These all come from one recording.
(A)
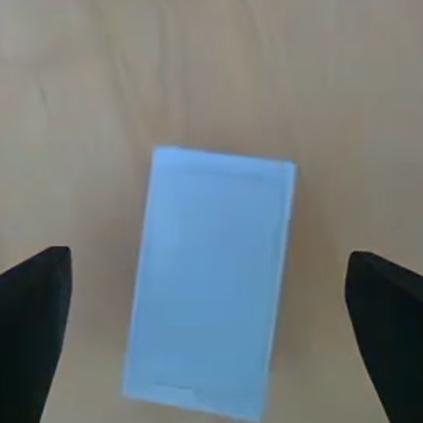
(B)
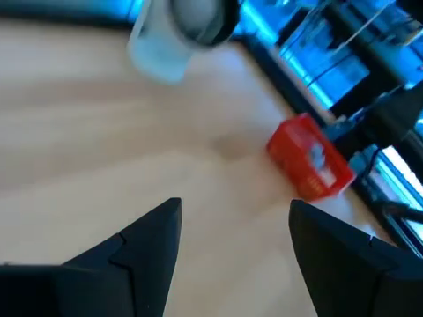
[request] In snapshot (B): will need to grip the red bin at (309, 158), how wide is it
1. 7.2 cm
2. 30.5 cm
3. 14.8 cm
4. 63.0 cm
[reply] 3. 14.8 cm
